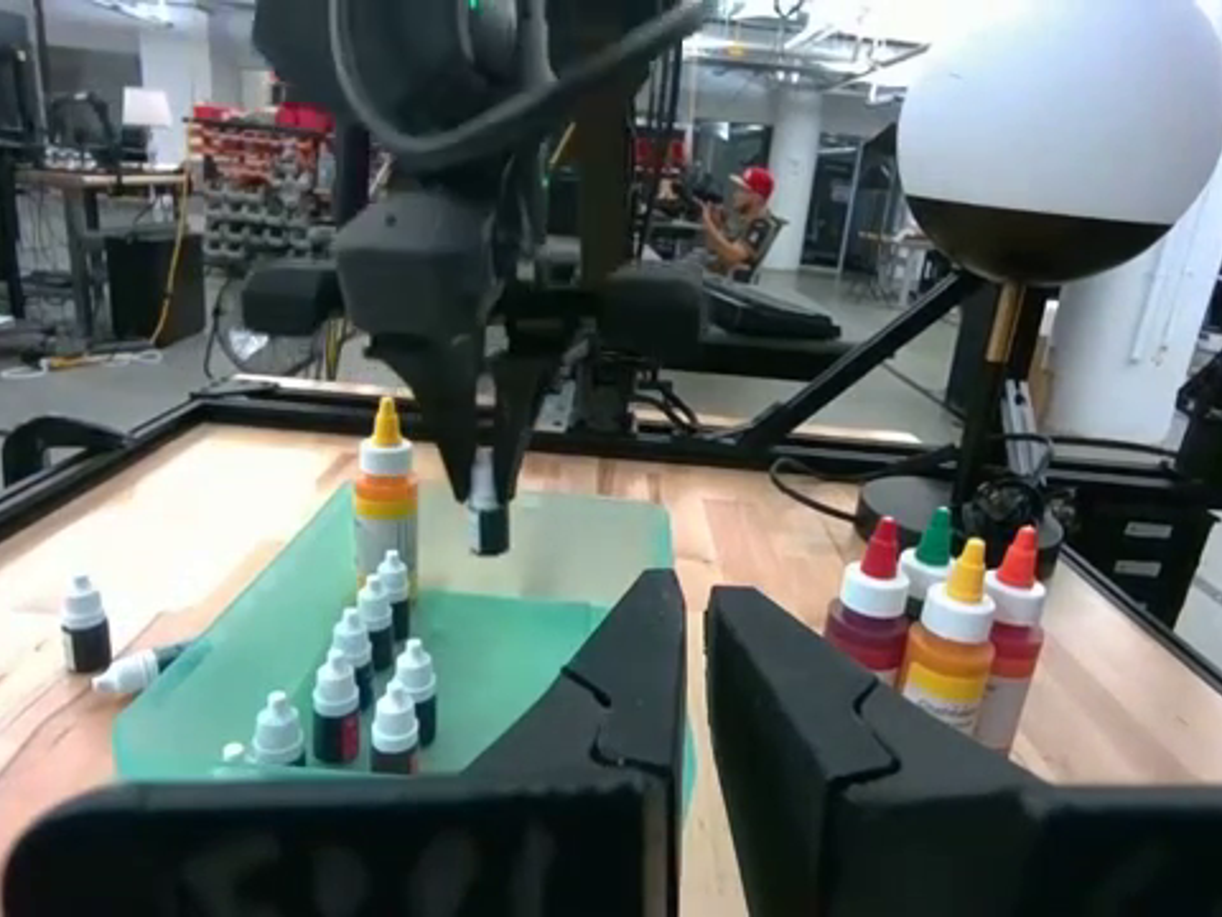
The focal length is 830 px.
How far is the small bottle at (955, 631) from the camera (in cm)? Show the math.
True span ~ 3.1 cm
Edges: (919, 624), (989, 639)
Apparent span = sqrt((989 - 919)**2 + (639 - 624)**2) = 72 px
Distance = focal length * true span / apparent span = 830 * 3.1 / 72 = 35.7 cm
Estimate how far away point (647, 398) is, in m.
1.034
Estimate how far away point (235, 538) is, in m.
0.626
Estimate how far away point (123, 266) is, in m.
3.667
